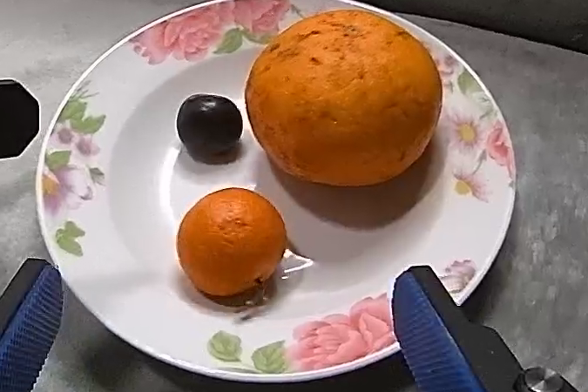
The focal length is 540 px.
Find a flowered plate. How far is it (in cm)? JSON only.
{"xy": [115, 179], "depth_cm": 21.0}
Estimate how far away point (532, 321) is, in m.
0.161
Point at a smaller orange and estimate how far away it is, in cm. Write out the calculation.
Position in the image: (231, 239)
Edge pixels: (186, 275), (275, 208)
Apparent size = sqrt((275 - 186)^2 + (275 - 208)^2) = 111 px
Physical size: about 3.6 cm
Depth = focal length * physical size / apparent size = 540 * 3.6 / 111 = 17.5 cm
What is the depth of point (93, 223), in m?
0.189
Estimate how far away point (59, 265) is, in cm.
16.6
